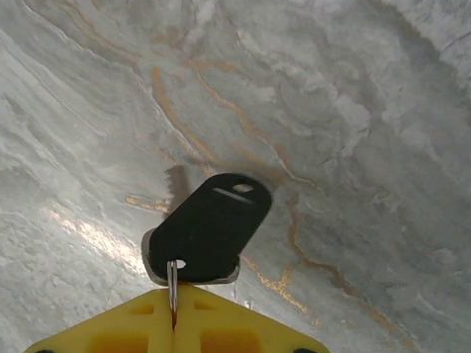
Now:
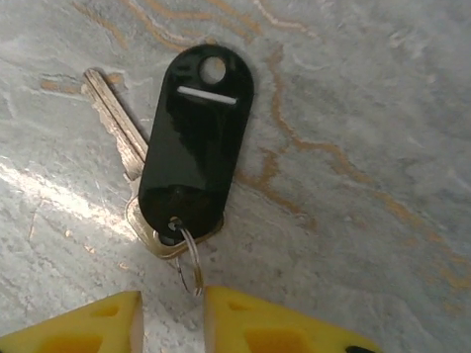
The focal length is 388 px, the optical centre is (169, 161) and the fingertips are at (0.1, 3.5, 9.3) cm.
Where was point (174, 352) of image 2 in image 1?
out of view
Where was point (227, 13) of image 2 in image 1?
[260, 167]
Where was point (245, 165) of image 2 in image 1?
[268, 273]
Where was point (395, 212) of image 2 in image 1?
[378, 320]
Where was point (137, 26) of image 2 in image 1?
[197, 169]
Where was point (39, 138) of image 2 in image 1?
[120, 236]
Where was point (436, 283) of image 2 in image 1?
out of view
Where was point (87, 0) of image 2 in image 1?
[164, 147]
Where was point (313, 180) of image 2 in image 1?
[317, 290]
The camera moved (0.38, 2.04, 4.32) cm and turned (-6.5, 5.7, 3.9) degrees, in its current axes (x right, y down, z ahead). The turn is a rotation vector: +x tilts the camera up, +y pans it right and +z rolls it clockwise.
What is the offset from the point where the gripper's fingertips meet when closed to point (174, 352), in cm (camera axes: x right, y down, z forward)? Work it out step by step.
Match in image 1: out of view, so can't triangulate
Estimated depth ≈ 11.0 cm
Right of the camera = (x − centre x) × depth / focal length = (174 − 169) × 11.0 / 388 = 0.1 cm
Down from the camera = (y − centre y) × depth / focal length = (352 − 161) × 11.0 / 388 = 5.4 cm
Offset = (right, down, depth) − fingertips = (0.1, 5.4, 11.0) − (0.1, 3.5, 9.3) = (0.0, 1.9, 1.7) cm
Between the fingers? no
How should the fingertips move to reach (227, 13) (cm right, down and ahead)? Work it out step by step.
Match in image 1: (260, 167)
Lens distortion: small
With the camera's turn undone = (260, 167) rotated by (6.5, -5.7, -3.9) degrees = (219, 118)
Shift in y = 118 − 13 = 105 px
Pixels from centre = 118 − 161 = -43 px
Depth = (focal length × move down − pixels from centre × move ahead) / shift = (388 × 2.04 − (-43) × 4.32) / 105 = (791.52 − (-185.76)) / 105 = 977.28 / 105 = 9.3 cm
Right of the camera = (x − centre x) × depth / focal length = (227 − 169) × 9.3 / 388 = 1.4 cm
Down from the camera = (y − centre y) × depth / focal length = (13 − 161) × 9.3 / 388 = -3.5 cm
Offset = (right, down, depth) − fingertips = (1.4, -3.5, 9.3) − (0.1, 3.5, 9.3) = (1.3, -7.0, 0.0) cm
Between the fingers? no
